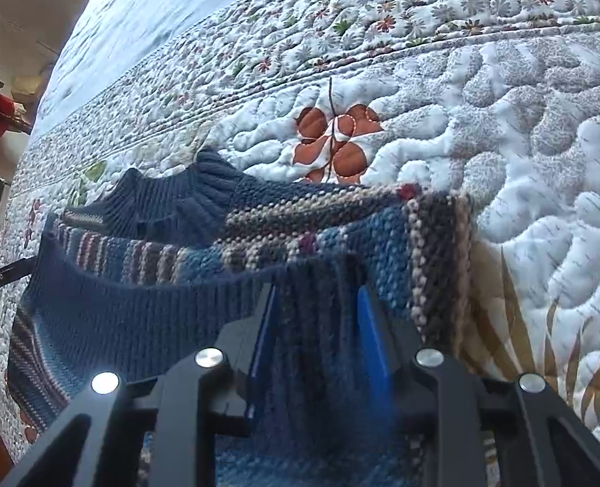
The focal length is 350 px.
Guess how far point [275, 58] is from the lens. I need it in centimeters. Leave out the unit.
23.5

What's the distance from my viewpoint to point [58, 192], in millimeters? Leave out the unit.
458

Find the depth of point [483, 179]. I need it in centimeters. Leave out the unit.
13.3

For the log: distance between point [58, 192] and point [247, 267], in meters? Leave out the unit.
0.469

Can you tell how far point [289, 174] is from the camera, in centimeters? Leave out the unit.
20.0

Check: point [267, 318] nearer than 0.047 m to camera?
No.

